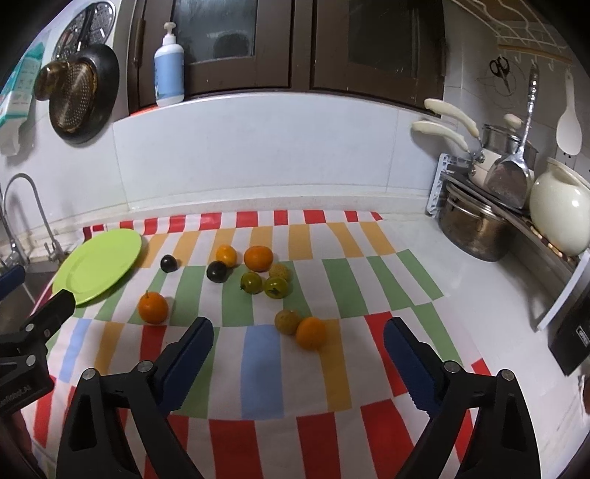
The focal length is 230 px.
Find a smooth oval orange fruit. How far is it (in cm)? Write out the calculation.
Position in the image: (257, 257)
Opposite edges: (243, 258), (273, 258)
Size in the image = 273 - 243 = 30 px
True size ≈ 4.1 cm
Depth = focal length × true size / size in the image = 230 × 4.1 / 30 = 31.4 cm
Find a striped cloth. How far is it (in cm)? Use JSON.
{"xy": [267, 408], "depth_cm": 17.0}
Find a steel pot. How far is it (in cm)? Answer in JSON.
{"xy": [468, 221], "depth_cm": 36.0}
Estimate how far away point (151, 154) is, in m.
0.346
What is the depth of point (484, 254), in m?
0.358
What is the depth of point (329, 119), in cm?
37.2
